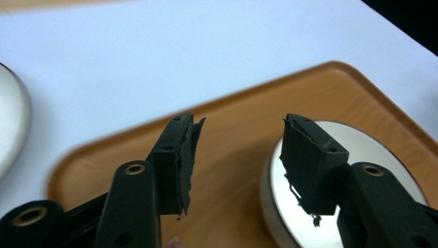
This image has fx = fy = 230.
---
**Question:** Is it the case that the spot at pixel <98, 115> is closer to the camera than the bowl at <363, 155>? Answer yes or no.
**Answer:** no

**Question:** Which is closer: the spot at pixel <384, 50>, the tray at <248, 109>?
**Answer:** the tray at <248, 109>

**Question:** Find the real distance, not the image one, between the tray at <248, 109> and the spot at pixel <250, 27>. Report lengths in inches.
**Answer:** 6.6 inches

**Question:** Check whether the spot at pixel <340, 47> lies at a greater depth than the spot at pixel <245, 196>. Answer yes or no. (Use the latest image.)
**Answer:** yes

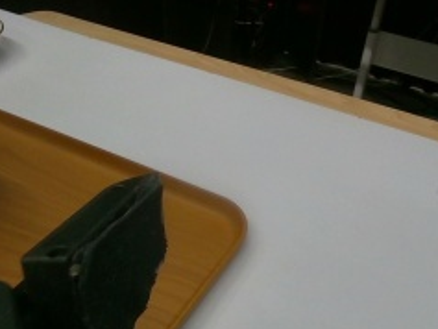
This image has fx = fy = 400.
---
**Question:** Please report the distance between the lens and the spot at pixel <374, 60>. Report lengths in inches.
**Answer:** 65.8 inches

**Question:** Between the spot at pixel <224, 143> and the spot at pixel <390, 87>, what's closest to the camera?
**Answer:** the spot at pixel <224, 143>

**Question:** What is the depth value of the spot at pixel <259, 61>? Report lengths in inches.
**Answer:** 80.4 inches

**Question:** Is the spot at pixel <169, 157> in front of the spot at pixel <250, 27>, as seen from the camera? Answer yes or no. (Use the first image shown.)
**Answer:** yes

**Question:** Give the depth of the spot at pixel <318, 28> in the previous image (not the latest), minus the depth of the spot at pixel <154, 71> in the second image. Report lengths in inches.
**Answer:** -5.3 inches

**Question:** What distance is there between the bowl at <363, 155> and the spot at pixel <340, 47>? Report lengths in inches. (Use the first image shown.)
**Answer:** 10.3 inches

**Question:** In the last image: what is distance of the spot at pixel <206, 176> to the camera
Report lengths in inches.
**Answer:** 13.6 inches

